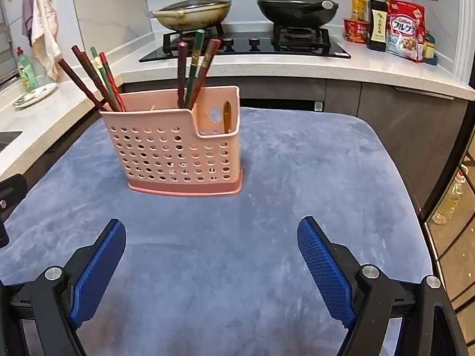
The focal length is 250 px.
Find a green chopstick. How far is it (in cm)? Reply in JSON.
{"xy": [189, 96], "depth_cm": 27.6}
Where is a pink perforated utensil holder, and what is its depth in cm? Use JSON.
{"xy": [171, 150], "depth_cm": 32.6}
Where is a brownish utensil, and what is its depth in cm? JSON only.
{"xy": [62, 64], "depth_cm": 24.6}
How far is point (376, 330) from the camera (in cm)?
4.3
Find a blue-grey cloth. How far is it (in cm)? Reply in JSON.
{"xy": [211, 313], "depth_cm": 22.9}
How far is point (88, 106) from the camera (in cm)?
64.6
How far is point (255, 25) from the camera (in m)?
1.101
